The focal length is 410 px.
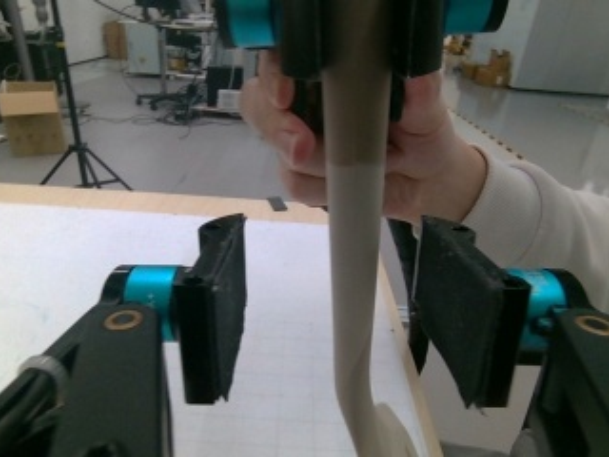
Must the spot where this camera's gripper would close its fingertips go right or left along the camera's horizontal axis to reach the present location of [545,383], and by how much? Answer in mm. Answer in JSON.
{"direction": "right", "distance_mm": 35}

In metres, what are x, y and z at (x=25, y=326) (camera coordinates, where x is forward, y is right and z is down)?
(0.336, -0.233, 0.082)

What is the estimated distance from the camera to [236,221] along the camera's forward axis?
4.39 inches

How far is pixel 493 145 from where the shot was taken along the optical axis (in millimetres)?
3342

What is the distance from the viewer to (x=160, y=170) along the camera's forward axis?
7.695 feet

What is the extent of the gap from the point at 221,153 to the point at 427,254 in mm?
2677

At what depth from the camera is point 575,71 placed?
5.003 metres

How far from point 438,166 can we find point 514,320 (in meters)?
0.157

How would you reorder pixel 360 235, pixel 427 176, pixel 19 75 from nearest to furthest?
1. pixel 360 235
2. pixel 427 176
3. pixel 19 75

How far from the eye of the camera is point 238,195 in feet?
6.964

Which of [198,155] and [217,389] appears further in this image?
[198,155]

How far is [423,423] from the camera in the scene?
292 mm

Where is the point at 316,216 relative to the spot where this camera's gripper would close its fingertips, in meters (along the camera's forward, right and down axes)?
(0.453, 0.010, -0.024)

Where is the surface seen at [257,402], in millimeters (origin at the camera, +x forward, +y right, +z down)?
(293, -33, 124)

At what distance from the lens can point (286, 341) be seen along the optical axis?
0.349 meters

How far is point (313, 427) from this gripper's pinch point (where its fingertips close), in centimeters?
21.0

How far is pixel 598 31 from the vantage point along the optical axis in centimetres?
475.5

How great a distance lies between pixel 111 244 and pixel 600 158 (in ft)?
12.126

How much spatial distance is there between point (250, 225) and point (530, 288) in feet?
1.526

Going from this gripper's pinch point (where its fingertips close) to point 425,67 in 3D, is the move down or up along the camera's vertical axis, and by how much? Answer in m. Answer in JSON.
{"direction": "up", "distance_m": 0.038}

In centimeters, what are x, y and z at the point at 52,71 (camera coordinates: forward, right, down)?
(342.1, -214.6, -133.7)

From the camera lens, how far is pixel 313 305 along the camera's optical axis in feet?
1.297

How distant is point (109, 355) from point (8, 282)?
41.3cm

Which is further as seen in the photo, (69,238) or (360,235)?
(69,238)

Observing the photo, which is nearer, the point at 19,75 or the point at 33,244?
the point at 33,244

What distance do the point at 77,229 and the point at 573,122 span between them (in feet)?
16.006

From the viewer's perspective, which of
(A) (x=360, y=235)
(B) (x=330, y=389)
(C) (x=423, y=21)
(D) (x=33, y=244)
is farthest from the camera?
(D) (x=33, y=244)
